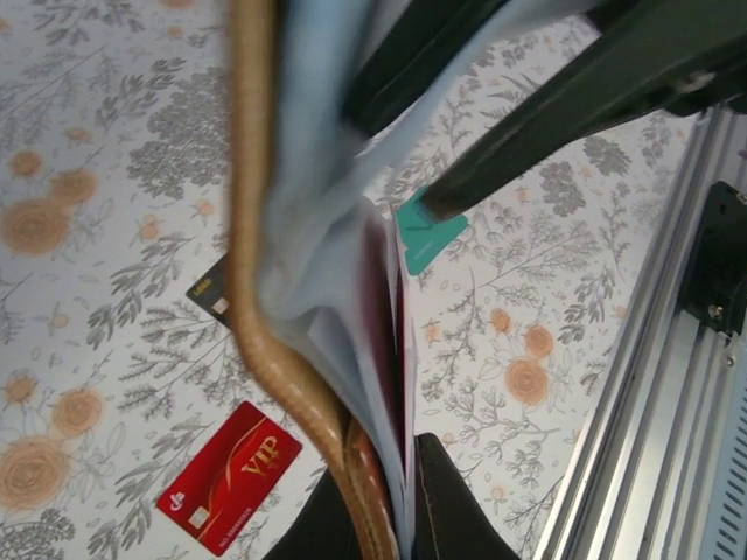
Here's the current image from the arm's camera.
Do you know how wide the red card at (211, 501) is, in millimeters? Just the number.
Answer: 53
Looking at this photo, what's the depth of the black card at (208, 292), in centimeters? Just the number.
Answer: 38
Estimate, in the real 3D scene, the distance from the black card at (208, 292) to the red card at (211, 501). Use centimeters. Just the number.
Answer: 15
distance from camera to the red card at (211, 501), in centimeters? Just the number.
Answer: 33
